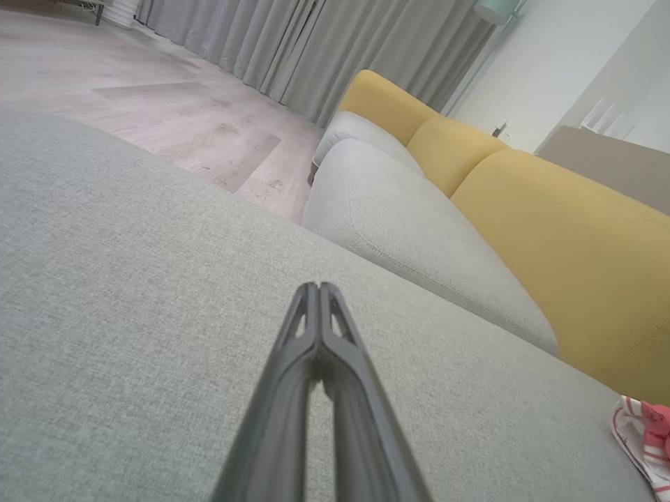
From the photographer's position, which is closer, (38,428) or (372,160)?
(38,428)

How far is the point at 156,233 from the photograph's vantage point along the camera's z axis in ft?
0.825

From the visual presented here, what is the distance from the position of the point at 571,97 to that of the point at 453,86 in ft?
6.287

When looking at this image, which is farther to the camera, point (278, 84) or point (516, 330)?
point (278, 84)

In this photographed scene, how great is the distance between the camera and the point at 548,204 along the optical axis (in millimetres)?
1083

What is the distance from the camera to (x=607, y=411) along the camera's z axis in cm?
43.7

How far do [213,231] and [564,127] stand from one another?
1948mm

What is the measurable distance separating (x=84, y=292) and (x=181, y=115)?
1730mm

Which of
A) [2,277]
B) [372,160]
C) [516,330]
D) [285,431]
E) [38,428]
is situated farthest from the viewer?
[372,160]

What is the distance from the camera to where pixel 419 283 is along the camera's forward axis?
63.7 cm

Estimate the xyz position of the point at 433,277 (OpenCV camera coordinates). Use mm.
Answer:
(180, 49, 641)

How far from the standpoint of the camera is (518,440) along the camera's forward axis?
0.270 metres

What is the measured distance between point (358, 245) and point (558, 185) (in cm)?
84.0

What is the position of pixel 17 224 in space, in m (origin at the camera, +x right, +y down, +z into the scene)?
(-0.193, -0.016, 0.192)

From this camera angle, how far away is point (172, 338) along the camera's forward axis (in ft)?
0.599

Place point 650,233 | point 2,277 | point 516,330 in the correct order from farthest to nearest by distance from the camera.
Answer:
point 650,233 > point 516,330 > point 2,277

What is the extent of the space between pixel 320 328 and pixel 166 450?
113 mm

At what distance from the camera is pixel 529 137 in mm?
1913

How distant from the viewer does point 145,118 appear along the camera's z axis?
139.8cm

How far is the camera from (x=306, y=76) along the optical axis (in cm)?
336.6

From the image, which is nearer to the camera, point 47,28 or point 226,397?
point 226,397

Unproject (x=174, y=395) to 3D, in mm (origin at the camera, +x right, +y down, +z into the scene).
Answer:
(-78, 71, 159)

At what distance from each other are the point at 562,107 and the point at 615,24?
1.494 ft
